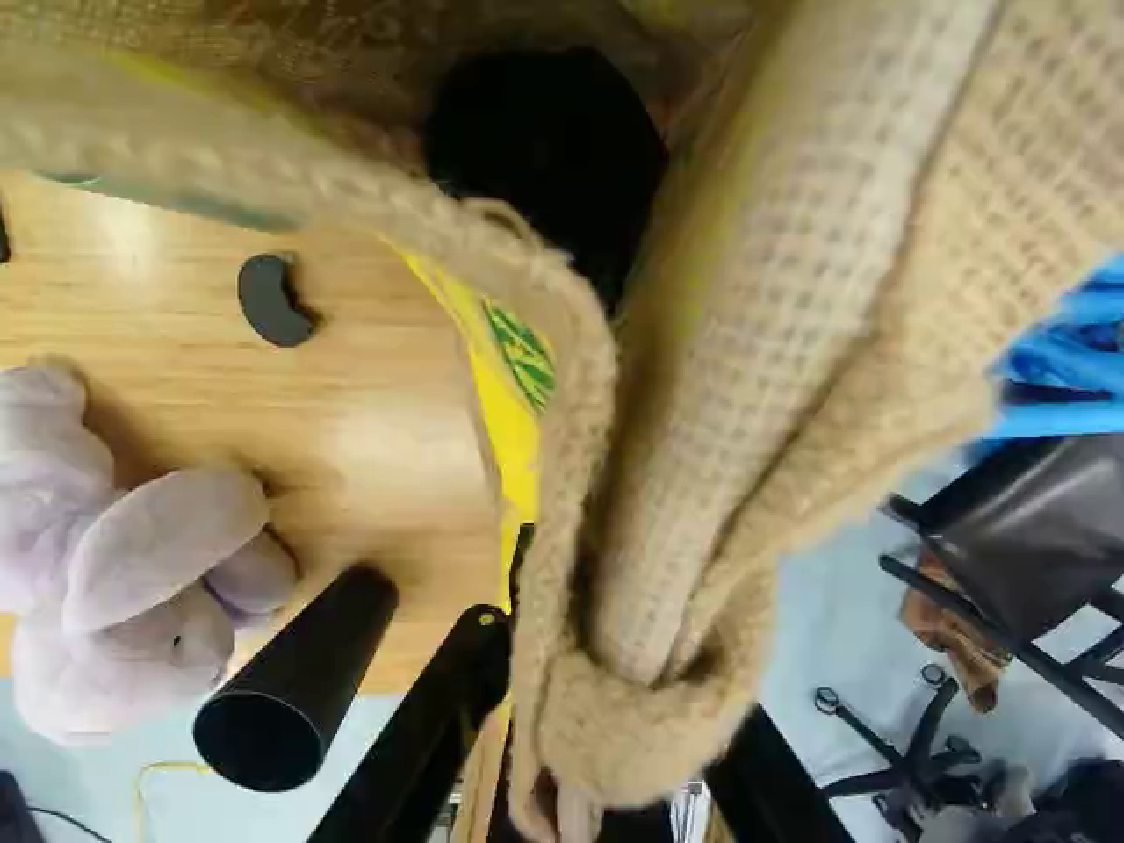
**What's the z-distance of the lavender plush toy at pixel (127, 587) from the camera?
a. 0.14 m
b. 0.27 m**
b

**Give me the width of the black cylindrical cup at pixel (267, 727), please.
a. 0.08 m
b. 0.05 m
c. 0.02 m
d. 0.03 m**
a

